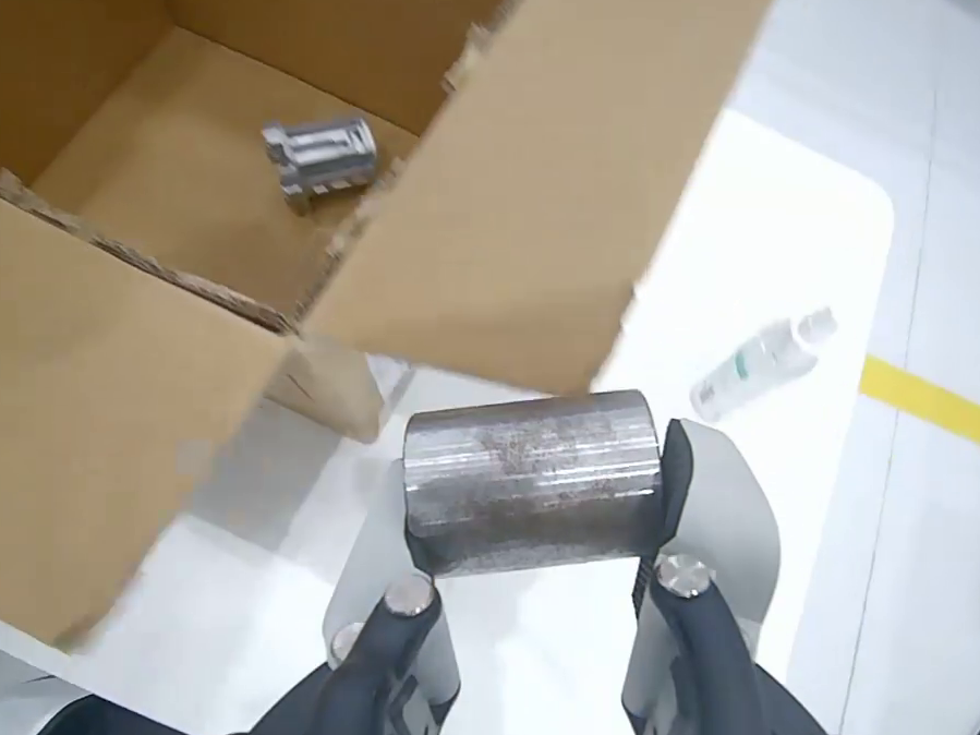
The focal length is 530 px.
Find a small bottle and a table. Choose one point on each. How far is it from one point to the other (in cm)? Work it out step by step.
Small bottle: at (764, 361), depth: about 30.7 cm
Table: at (827, 221), depth: about 45.0 cm
Gap in the image plane: about 18.8 cm
Depth gap = 45.0 - 30.7 = 14.3 cm
Straight-line distance = sqrt(gap in the image plane^2 + depth gap^2) = sqrt(18.8^2 + 14.3^2) = 23.6 cm
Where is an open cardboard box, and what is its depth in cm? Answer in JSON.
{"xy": [43, 374], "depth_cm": 17.1}
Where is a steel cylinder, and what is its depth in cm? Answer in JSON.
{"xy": [531, 465], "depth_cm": 10.8}
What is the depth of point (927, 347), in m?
1.170
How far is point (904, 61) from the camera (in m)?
1.394
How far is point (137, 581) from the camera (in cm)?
30.4
